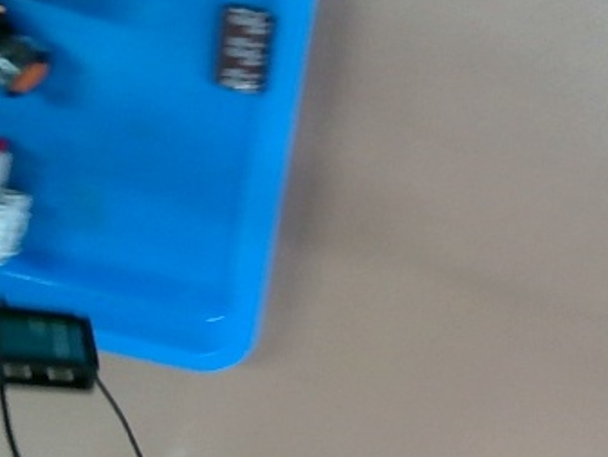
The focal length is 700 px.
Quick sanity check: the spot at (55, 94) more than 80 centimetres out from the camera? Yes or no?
No
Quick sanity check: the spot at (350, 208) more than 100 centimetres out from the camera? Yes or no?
No
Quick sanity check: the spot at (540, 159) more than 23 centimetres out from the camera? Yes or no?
Yes
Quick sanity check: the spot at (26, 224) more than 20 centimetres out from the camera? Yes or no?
Yes
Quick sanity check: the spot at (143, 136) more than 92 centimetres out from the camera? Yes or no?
No
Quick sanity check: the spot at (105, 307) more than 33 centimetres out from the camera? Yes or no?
Yes
